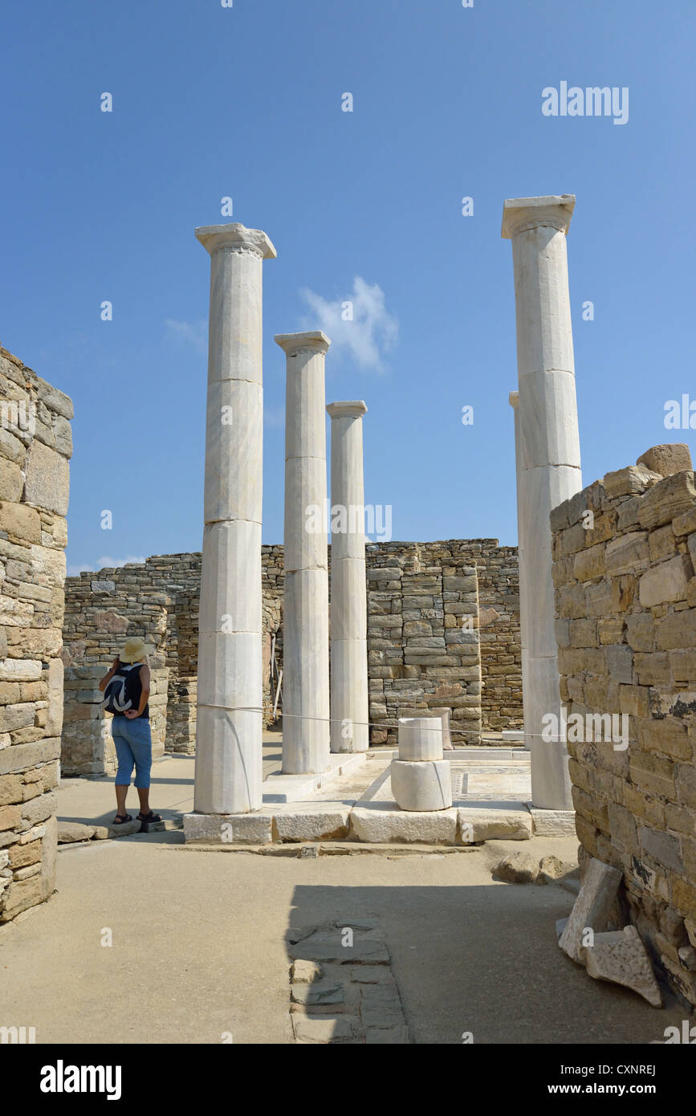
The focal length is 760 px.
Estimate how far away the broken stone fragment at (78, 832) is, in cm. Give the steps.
Edges: (57, 832), (94, 832)
Actual size ≈ 33.7 cm
Apparent size = 94 − 57 = 37 px
Depth = focal length × actual size / apparent size = 760 × 33.7 / 37 = 692.2 cm
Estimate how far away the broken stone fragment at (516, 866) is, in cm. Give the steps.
Edges: (492, 870), (540, 870)
Actual size ≈ 36.2 cm
Apparent size = 540 − 492 = 48 px
Depth = focal length × actual size / apparent size = 760 × 36.2 / 48 = 573.2 cm
